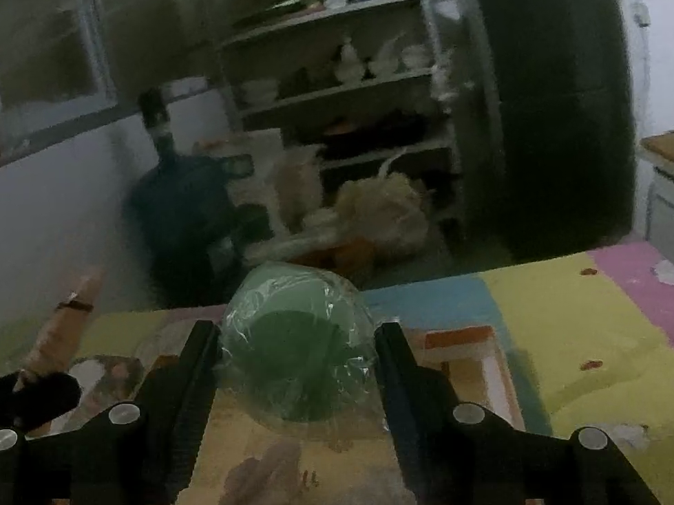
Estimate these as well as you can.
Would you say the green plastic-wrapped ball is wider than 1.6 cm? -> yes
